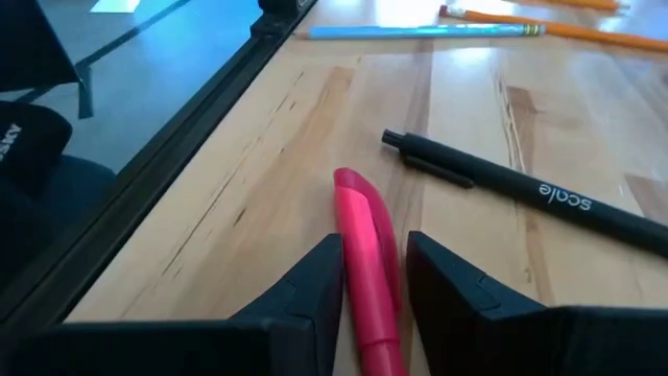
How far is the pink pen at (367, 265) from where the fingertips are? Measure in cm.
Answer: 1.3 centimetres
